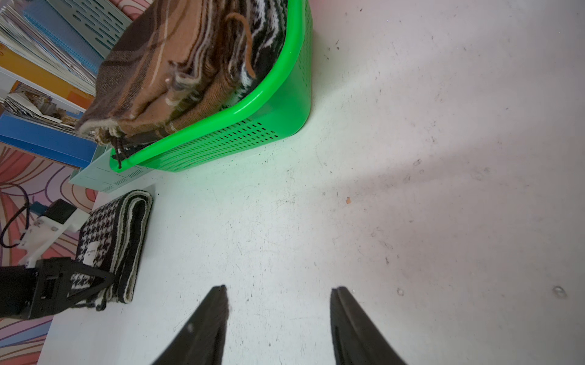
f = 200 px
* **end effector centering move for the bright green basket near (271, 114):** 14mm left / 53mm up
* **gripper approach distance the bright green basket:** 147mm
